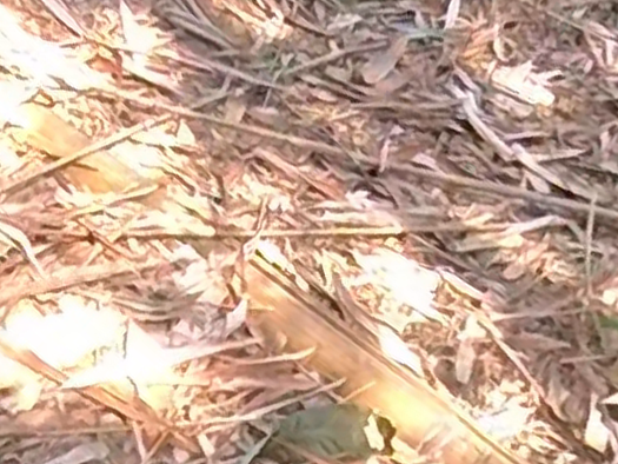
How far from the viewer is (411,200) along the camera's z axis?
1366mm

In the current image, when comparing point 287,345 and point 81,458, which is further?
point 287,345

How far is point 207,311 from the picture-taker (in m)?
1.096

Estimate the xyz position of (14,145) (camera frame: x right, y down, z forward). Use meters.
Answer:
(-0.461, -0.135, 1.289)

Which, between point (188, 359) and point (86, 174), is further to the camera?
point (86, 174)

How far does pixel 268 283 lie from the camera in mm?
1135

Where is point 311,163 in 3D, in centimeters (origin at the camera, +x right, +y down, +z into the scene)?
(0.4, -11.5, 139.9)

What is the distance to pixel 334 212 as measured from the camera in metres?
1.306

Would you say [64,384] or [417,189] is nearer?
[64,384]

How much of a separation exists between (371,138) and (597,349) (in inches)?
20.74

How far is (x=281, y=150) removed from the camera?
141.2 cm

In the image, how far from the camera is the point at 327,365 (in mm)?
1043

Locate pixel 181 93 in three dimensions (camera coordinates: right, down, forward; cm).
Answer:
(-22.5, -24.5, 147.2)

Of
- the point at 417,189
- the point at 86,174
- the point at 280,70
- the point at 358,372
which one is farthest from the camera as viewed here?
the point at 280,70

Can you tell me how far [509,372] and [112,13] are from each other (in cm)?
99.6

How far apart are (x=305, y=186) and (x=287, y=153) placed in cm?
8.8

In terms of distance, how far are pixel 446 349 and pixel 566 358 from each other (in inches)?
6.13

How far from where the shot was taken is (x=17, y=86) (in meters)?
1.387

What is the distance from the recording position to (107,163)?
129.2 centimetres

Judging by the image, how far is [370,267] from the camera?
1.253 meters

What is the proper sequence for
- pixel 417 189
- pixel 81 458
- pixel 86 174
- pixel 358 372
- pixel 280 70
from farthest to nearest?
1. pixel 280 70
2. pixel 417 189
3. pixel 86 174
4. pixel 358 372
5. pixel 81 458

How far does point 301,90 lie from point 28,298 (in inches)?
27.05

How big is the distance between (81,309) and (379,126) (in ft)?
2.178
